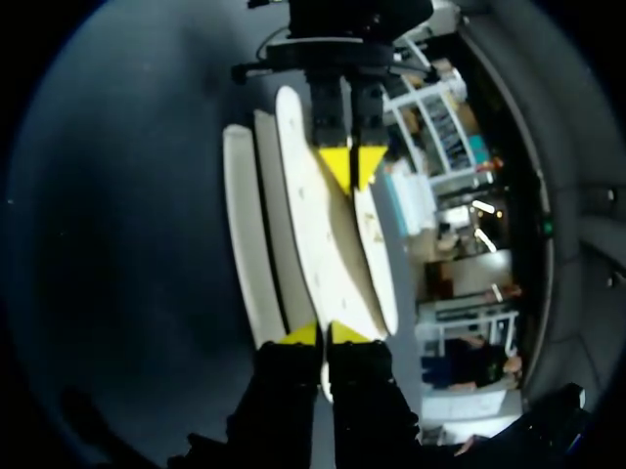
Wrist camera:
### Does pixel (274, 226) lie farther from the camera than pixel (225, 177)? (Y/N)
Y

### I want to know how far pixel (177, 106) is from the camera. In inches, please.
3.8

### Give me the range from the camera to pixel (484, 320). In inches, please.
93.1

